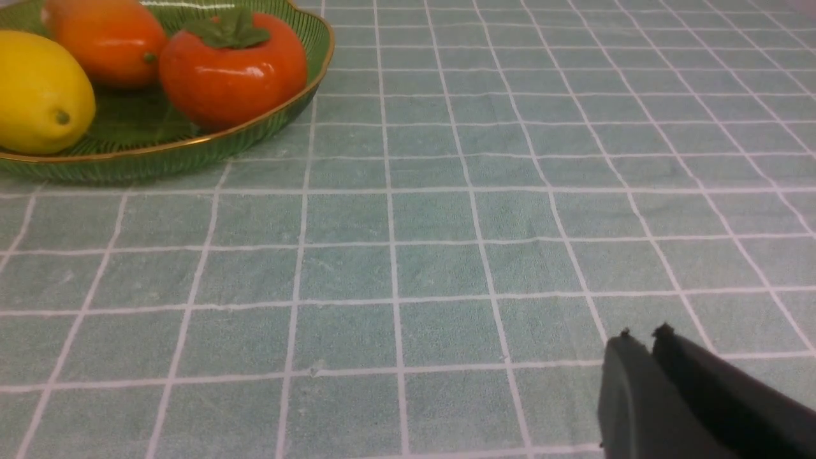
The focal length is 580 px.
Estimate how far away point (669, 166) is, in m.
0.362
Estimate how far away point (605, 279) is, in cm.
28.6
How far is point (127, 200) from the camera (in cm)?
31.7
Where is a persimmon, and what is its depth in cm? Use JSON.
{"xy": [233, 65], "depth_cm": 33.0}
